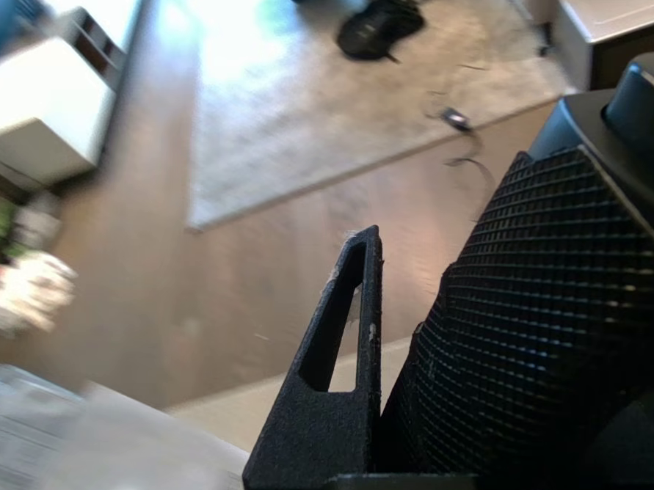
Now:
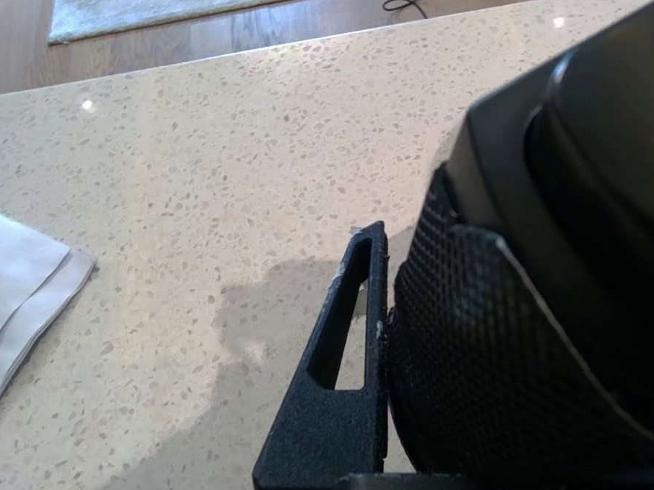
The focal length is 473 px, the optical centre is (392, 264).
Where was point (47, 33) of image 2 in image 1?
[186, 222]
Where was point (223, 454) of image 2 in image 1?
out of view
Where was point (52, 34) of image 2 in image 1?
[191, 223]
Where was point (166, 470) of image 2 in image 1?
out of view
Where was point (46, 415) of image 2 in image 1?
out of view
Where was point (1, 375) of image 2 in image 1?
out of view
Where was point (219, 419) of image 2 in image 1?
out of view
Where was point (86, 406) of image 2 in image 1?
out of view
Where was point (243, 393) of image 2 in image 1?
out of view
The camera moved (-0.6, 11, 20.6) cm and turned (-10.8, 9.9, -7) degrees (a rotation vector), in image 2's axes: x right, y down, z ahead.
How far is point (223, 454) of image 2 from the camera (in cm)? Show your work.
In image 1: out of view, so can't triangulate
Depth by eye ≈ 20.3 cm
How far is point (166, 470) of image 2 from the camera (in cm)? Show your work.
In image 1: out of view, so can't triangulate
Depth by eye ≈ 20.2 cm
